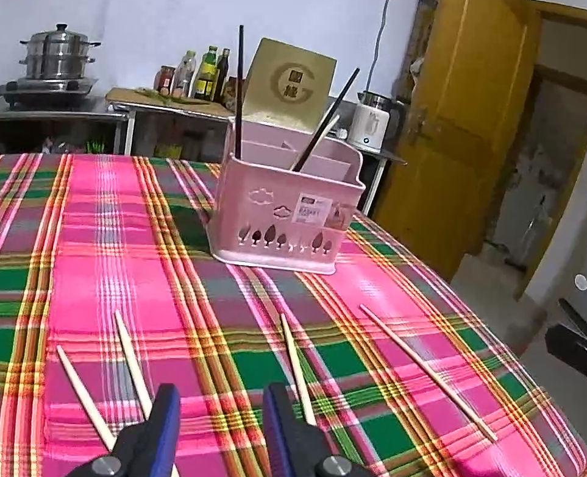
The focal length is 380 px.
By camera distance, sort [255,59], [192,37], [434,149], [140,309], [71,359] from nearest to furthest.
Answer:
[71,359]
[140,309]
[255,59]
[192,37]
[434,149]

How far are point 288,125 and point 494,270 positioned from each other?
2.80 m

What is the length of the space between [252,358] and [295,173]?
7.19 inches

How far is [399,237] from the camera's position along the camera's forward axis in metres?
1.86

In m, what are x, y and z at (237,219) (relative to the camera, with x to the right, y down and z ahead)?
(-0.055, -0.019, 0.372)

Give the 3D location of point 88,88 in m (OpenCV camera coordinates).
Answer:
(-0.644, -0.529, 1.043)

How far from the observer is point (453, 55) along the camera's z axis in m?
1.48

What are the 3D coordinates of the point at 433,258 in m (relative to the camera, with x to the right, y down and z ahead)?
(0.810, 0.091, 2.062)

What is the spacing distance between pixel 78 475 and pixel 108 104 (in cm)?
131.9

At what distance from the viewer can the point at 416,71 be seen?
5.088ft

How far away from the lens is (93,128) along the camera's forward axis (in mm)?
1110

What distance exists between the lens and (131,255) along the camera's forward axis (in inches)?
13.46

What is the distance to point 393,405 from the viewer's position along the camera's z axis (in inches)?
10.65

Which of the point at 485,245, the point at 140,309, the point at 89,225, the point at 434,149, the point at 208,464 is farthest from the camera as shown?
the point at 485,245

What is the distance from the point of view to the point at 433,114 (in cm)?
159.0

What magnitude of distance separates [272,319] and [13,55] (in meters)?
1.66

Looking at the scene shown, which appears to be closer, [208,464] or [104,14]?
[208,464]

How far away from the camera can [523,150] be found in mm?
3205

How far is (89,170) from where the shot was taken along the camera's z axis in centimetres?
51.4

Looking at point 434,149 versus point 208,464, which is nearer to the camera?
point 208,464

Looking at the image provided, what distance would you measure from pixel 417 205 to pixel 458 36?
869mm

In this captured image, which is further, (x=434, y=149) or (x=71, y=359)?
(x=434, y=149)

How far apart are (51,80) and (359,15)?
1425 millimetres
